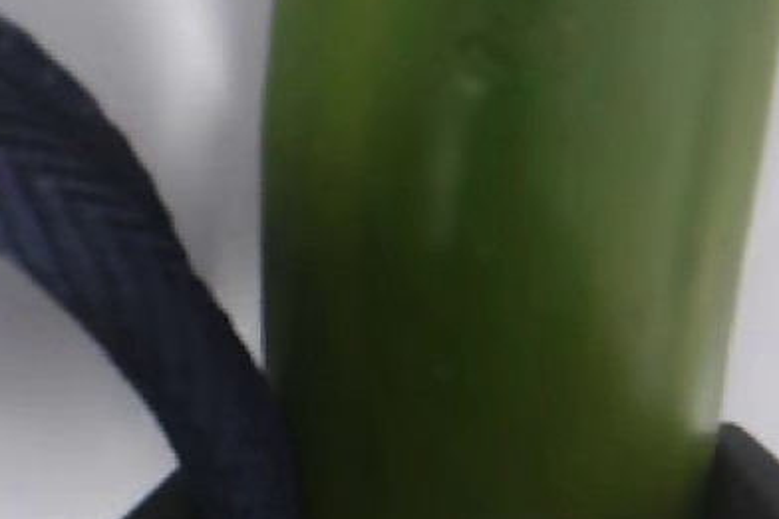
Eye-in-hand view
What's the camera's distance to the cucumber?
86 millimetres

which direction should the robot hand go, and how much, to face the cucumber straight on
right 4 millimetres and up 58 millimetres

